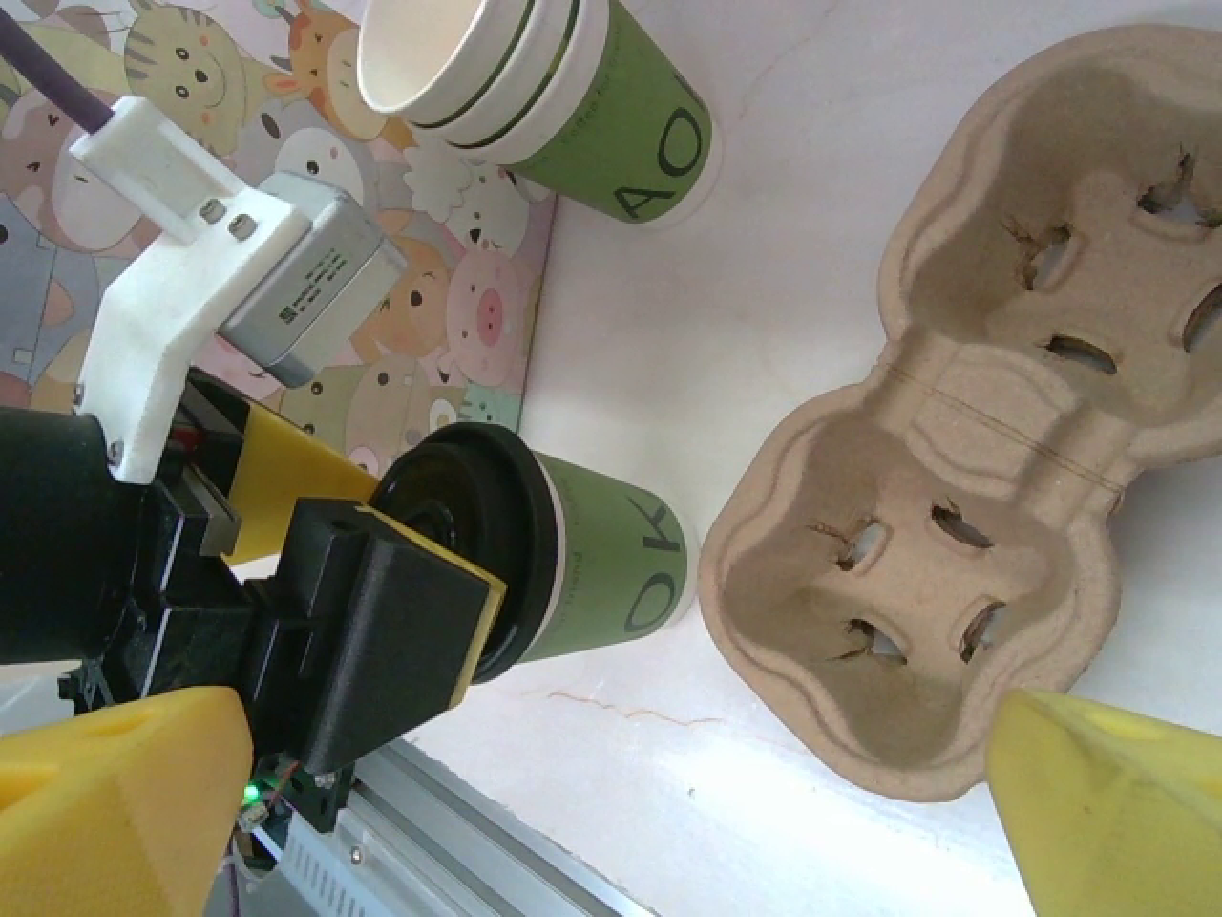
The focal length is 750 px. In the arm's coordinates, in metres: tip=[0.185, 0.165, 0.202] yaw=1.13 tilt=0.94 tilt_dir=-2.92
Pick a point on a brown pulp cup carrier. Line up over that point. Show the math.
Brown pulp cup carrier: at (909, 562)
Going straight down, the gripper lands at: (963, 674)
Gap right in the image ≈ -0.023 m
Gap up in the image ≈ 0.033 m
Image right, in the arm's axes = (cos(yaw), sin(yaw)) = (cos(1.13), sin(1.13)) = (0.427, 0.904)
Image up, in the arm's axes = (-sin(yaw), cos(yaw)) = (-0.904, 0.427)
Move = gap right * image right + gap up * image up = -0.023 * (0.427, 0.904) + 0.033 * (-0.904, 0.427) = (-0.040, -0.007) m
Goal = tip + move = (0.185, 0.165) + (-0.040, -0.007) = (0.145, 0.158) m
Distance to move = sqrt((-0.040)^2 + (-0.007)^2) = 0.041 m
Lined up to begin with (within 0.02 m)? 0.041 >= 0.02, so no
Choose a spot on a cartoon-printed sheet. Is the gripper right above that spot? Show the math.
Cartoon-printed sheet: at (252, 75)
Going straight down, the gripper lands at: (963, 674)
Gap right in the image ≈ -0.201 m
Gap up in the image ≈ 0.217 m
Image right, in the arm's axes = (cos(yaw), sin(yaw)) = (cos(1.13), sin(1.13)) = (0.427, 0.904)
Image up, in the arm's axes = (-sin(yaw), cos(yaw)) = (-0.904, 0.427)
Move = gap right * image right + gap up * image up = -0.201 * (0.427, 0.904) + 0.217 * (-0.904, 0.427) = (-0.282, -0.089) m
Goal = tip + move = (0.185, 0.165) + (-0.282, -0.089) = (-0.097, 0.076) m
Distance to move = sqrt((-0.282)^2 + (-0.089)^2) = 0.296 m
Lined up (within 0.02 m)? 0.296 >= 0.02, so no
